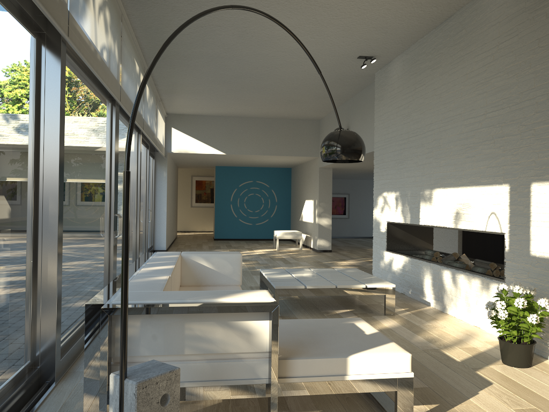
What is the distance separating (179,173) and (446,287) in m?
13.9

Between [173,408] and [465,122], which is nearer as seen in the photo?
[173,408]

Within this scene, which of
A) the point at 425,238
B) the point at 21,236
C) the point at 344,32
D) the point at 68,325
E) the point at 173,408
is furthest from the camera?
the point at 425,238

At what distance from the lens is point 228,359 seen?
7.28 ft

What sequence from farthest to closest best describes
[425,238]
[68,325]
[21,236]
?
[425,238] → [68,325] → [21,236]

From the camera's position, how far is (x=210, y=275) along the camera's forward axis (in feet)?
13.6

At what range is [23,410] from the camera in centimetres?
246

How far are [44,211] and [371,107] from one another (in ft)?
19.1

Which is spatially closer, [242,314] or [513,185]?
[242,314]

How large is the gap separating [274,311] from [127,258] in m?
0.76

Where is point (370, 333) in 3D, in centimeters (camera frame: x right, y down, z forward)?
(54, 76, 269)

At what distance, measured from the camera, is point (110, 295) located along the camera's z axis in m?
2.31

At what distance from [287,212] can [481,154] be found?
10.2 metres

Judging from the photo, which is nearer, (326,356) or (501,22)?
(326,356)

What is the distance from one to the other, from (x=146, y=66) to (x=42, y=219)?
14.3 feet

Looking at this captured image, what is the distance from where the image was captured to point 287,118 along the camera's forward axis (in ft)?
35.6

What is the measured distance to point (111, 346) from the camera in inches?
83.4

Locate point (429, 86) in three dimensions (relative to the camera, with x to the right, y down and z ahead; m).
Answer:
(1.74, -1.27, 5.32)

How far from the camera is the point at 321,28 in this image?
5.28 m

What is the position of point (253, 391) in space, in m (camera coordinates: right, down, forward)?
(-0.10, 0.89, 2.21)

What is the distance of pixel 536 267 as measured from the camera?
357cm

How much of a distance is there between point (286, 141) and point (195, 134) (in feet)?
6.67

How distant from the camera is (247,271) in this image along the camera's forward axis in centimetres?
775
